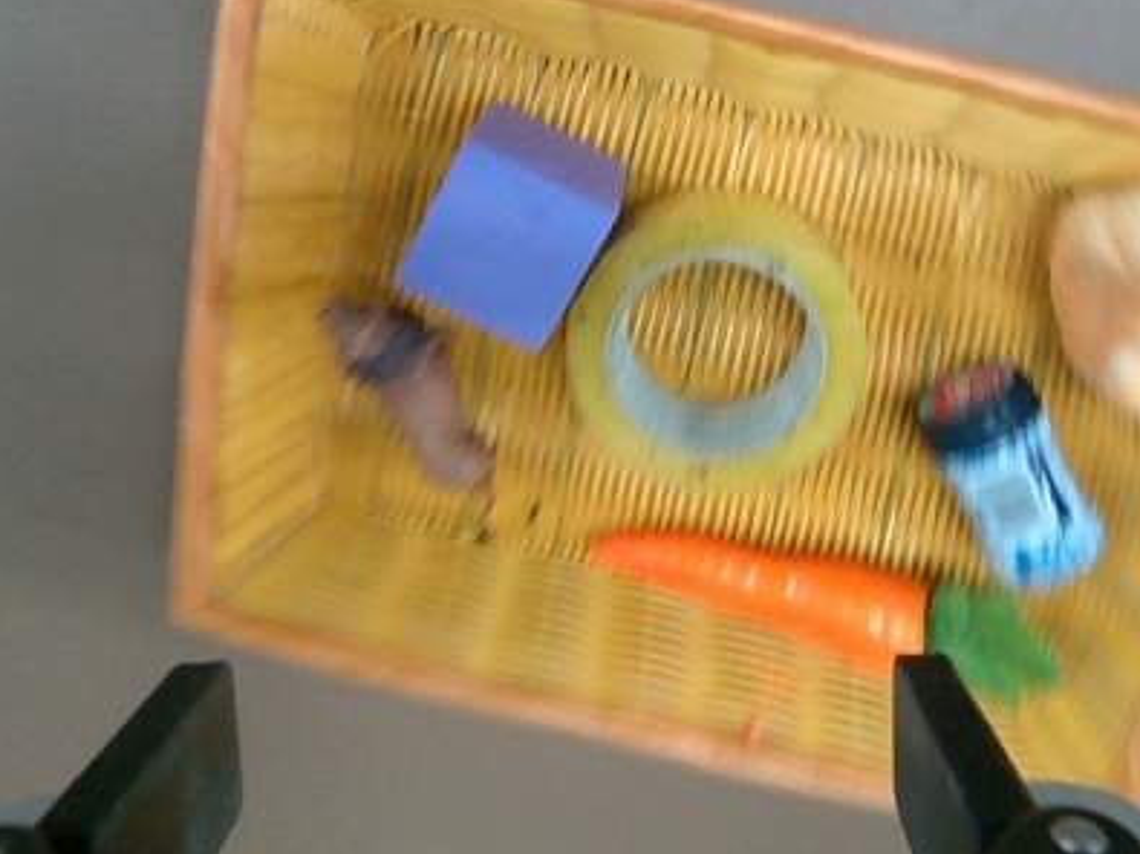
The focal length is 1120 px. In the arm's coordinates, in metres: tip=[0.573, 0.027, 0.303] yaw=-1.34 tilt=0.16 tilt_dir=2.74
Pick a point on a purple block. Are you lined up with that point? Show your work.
Purple block: at (529, 203)
Spot straight below the gripper: (669, 262)
Offset right in the image: about -0.046 m
Offset up in the image: about 0.025 m
Image right, in the arm's axes = (cos(yaw), sin(yaw)) = (cos(-1.34), sin(-1.34)) = (0.229, -0.973)
Image up, in the arm's axes = (-sin(yaw), cos(yaw)) = (0.973, 0.229)
Move = offset right * image right + offset up * image up = -0.046 * (0.229, -0.973) + 0.025 * (0.973, 0.229) = (0.014, 0.050) m
Goal = tip + move = (0.573, 0.027) + (0.014, 0.050) = (0.587, 0.077) m
Distance to move = sqrt(0.014^2 + 0.050^2) = 0.052 m
Lined up (within 0.02 m)? 0.052 >= 0.02, so no
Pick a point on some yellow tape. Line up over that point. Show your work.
Yellow tape: at (760, 437)
Spot straight below the gripper: (669, 262)
Offset right in the image: about 0.034 m
Offset up in the image: about -0.073 m
Image right, in the arm's axes = (cos(yaw), sin(yaw)) = (cos(-1.34), sin(-1.34)) = (0.229, -0.973)
Image up, in the arm's axes = (-sin(yaw), cos(yaw)) = (0.973, 0.229)
Move = offset right * image right + offset up * image up = 0.034 * (0.229, -0.973) + (-0.073) * (0.973, 0.229) = (-0.063, -0.050) m
Goal = tip + move = (0.573, 0.027) + (-0.063, -0.050) = (0.510, -0.023) m
Distance to move = sqrt((-0.063)^2 + (-0.050)^2) = 0.080 m
Lined up before moving (within 0.02 m)? 0.080 >= 0.02, so no
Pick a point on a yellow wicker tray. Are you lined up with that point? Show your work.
Yellow wicker tray: at (367, 38)
Spot straight below the gripper: (669, 262)
Offset right in the image: about -0.117 m
Offset up in the image: about 0.080 m
Image right, in the arm's axes = (cos(yaw), sin(yaw)) = (cos(-1.34), sin(-1.34)) = (0.229, -0.973)
Image up, in the arm's axes = (-sin(yaw), cos(yaw)) = (0.973, 0.229)
Move = offset right * image right + offset up * image up = -0.117 * (0.229, -0.973) + 0.080 * (0.973, 0.229) = (0.051, 0.132) m
Goal = tip + move = (0.573, 0.027) + (0.051, 0.132) = (0.624, 0.159) m
Distance to move = sqrt(0.051^2 + 0.132^2) = 0.142 m
Lined up (within 0.02 m)? 0.142 >= 0.02, so no
